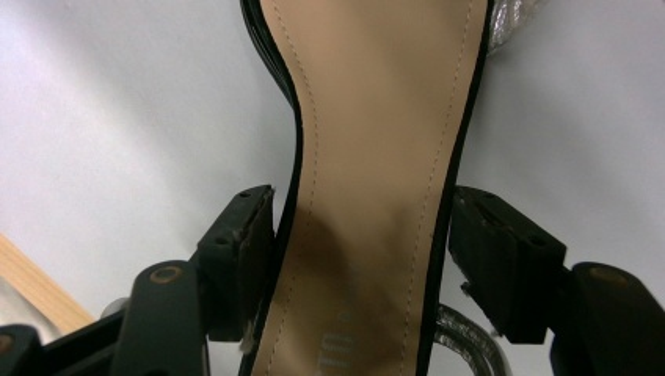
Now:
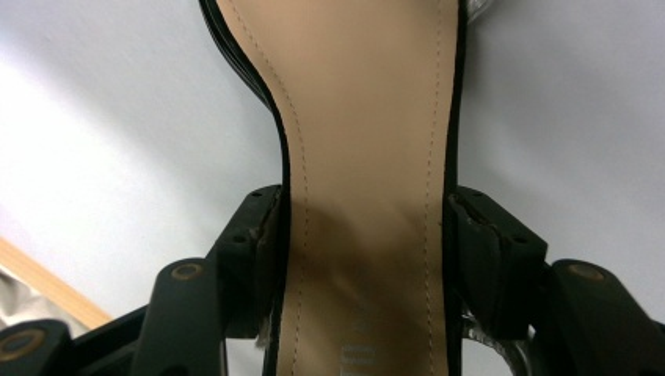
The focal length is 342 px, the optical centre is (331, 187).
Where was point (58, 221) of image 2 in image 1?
[41, 197]
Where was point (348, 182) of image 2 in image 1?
[364, 189]
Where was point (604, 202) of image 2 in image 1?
[580, 237]
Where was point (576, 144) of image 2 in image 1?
[562, 182]
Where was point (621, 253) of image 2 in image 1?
hidden
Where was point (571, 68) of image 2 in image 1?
[564, 113]
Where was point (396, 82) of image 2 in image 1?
[417, 101]
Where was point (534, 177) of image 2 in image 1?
[523, 207]
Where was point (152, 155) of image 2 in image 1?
[159, 141]
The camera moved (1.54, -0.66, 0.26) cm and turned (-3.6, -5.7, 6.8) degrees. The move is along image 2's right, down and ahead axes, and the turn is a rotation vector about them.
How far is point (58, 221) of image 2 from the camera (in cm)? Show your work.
Same point in image 1: (41, 197)
Lens distortion: small
Corrected for the turn = (41, 197) rotated by (3.6, 5.7, -6.8) degrees = (97, 205)
Parallax in x = 97 - 58 = 39 px
Pixels from centre = 97 - 331 = -234 px
Depth = (focal length × move right - pixels from centre × move ahead) / parallax = (342 × 1.54 - (-234) × 0.26) / 39 = (526.68 - (-60.84)) / 39 = 587.52 / 39 = 15.1 cm
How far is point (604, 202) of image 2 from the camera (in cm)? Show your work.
Same point in image 1: (580, 237)
Lens distortion: small
Corrected for the turn = (580, 237) rotated by (3.6, 5.7, -6.8) degrees = (638, 184)
Parallax in x = 638 - 604 = 34 px
Pixels from centre = 638 - 331 = 307 px
Depth = (focal length × move right - pixels from centre × move ahead) / parallax = (342 × 1.54 - 307 × 0.26) / 34 = (526.68 - 79.82) / 34 = 446.86 / 34 = 13.1 cm
